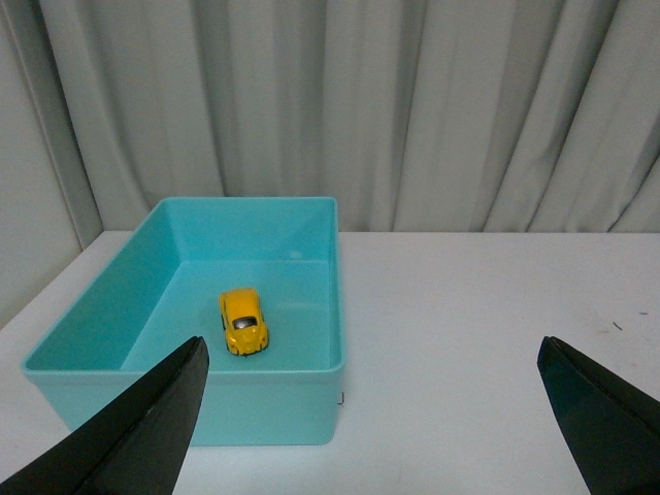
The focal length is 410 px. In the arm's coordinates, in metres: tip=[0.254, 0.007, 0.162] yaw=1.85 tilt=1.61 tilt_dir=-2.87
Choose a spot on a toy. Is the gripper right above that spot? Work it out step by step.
Toy: at (243, 322)
Spot straight below the gripper: below the picture
Error right in the picture ≈ -0.091 m
Error up in the picture ≈ 0.265 m
Picture right, in the arm's axes = (cos(yaw), sin(yaw)) = (cos(1.85), sin(1.85)) = (-0.276, 0.961)
Picture up, in the arm's axes = (-sin(yaw), cos(yaw)) = (-0.961, -0.276)
Move = error right × picture right + error up × picture up = -0.091 × (-0.276, 0.961) + 0.265 × (-0.961, -0.276) = (-0.230, -0.161) m
Target = tip + move = (0.254, 0.007) + (-0.230, -0.161) = (0.024, -0.154) m
Length of the move = √((-0.230)² + (-0.161)²) = 0.281 m
Lined up (within 0.02 m)? 0.281 ≥ 0.02, so no
